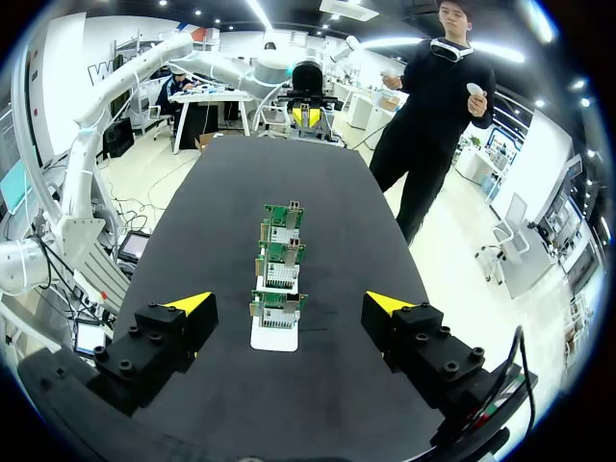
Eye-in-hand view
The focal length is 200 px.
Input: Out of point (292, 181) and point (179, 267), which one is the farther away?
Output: point (292, 181)
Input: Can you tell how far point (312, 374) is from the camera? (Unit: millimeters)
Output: 268
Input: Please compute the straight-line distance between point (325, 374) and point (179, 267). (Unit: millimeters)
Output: 353
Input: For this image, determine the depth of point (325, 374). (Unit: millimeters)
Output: 268
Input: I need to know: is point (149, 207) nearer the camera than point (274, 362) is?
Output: no
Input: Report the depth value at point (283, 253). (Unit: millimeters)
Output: 282
